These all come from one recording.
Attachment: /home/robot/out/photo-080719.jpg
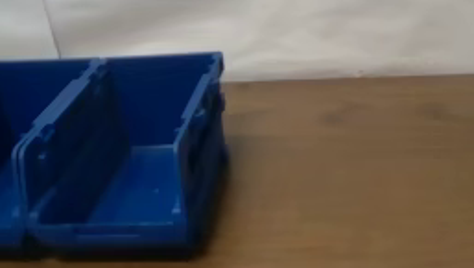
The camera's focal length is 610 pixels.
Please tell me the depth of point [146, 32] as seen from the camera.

Roughly 0.612 meters from the viewpoint.

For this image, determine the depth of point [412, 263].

I'd estimate 0.358 meters.

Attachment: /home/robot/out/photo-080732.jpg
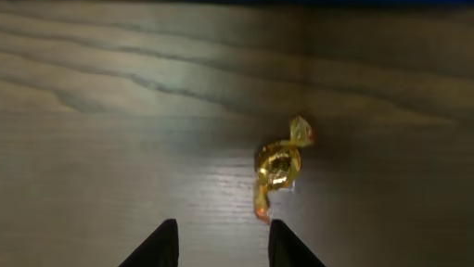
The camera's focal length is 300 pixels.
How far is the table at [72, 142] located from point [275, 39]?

0.126 meters

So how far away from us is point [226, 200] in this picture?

Its depth is about 0.173 meters.

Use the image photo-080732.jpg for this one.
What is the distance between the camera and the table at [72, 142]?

Somewhere near 0.170 meters.

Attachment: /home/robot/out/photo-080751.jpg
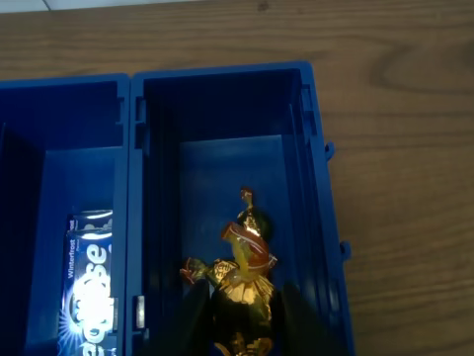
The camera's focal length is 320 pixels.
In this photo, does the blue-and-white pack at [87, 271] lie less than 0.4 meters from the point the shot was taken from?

yes

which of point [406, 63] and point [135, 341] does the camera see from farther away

The more distant is point [406, 63].

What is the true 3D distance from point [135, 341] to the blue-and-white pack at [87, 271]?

Roughly 0.059 meters.

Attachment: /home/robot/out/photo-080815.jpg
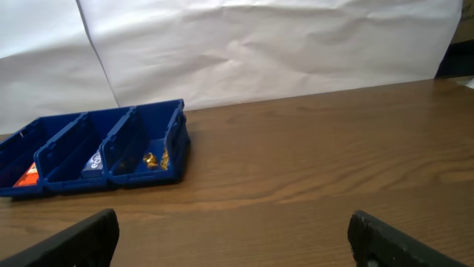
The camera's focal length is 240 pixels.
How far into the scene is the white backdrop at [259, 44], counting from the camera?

Estimated at 0.534 meters.

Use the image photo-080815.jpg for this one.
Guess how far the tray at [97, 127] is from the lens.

It's roughly 0.484 meters from the lens.

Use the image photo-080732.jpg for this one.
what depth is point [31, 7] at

About 0.155 meters.

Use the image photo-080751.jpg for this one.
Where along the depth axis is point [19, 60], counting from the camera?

Roughly 0.279 meters.

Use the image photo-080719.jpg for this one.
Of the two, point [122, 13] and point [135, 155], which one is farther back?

Farther: point [122, 13]

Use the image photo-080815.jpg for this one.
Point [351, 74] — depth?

Its depth is about 0.576 meters.

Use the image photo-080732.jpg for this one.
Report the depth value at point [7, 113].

I'd estimate 0.168 meters.

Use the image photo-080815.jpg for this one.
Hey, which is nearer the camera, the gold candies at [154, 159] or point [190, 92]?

The gold candies at [154, 159], by the look of it.

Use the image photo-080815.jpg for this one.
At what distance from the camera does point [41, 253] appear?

Roughly 0.061 meters.

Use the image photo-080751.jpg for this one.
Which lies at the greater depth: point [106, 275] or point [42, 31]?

Point [42, 31] is deeper.

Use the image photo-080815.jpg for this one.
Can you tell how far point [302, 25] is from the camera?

0.515 meters.

